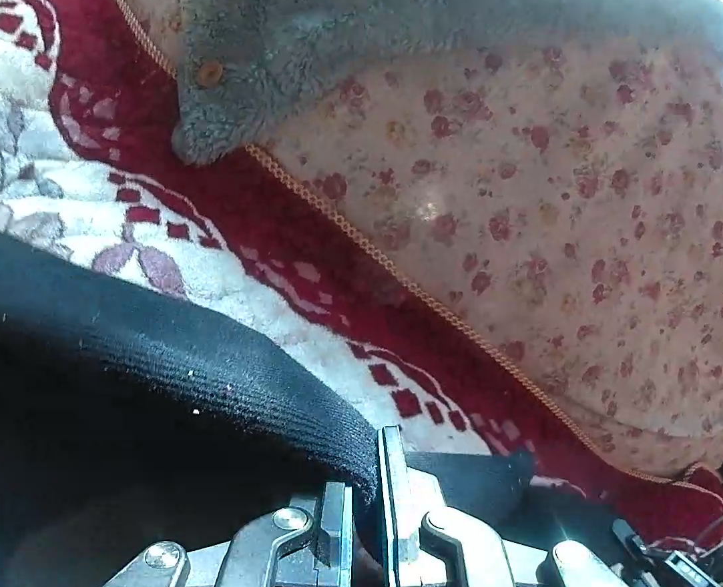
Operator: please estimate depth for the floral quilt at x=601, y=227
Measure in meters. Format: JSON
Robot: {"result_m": 0.399}
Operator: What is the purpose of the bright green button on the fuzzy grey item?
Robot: The button on the fuzzy grey item is brown or orange, not bright green, and its purpose is not evident.
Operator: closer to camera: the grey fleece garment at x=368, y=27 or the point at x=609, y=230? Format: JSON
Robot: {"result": "grey fleece garment at x=368, y=27"}
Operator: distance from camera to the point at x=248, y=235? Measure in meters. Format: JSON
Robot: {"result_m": 0.350}
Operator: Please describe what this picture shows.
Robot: A metal gripper is positioned by a dark ribbed fabric, above a red and white patterned textile, with a pink floral surface and a fuzzy grey item beyond.
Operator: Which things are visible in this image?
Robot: Gripper jaws, dark ribbed fabric, red and white textile, floral-patterned surface, fuzzy grey item with a button
